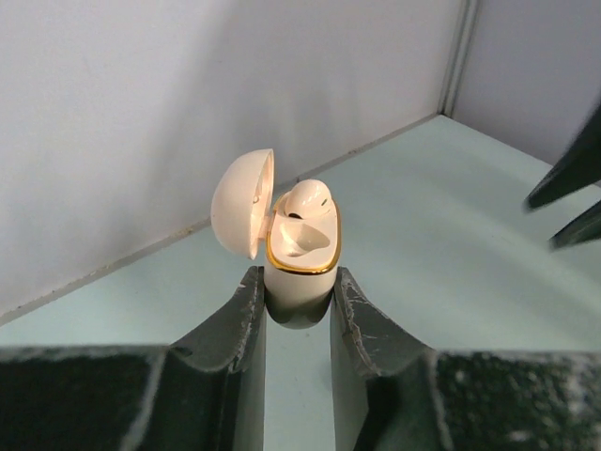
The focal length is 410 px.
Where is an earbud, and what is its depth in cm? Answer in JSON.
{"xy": [310, 204], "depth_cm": 13.1}
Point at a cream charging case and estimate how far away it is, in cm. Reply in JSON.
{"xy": [301, 240], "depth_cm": 12.3}
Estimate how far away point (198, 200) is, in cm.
62.5
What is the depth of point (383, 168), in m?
0.740
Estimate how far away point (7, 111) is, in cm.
41.0
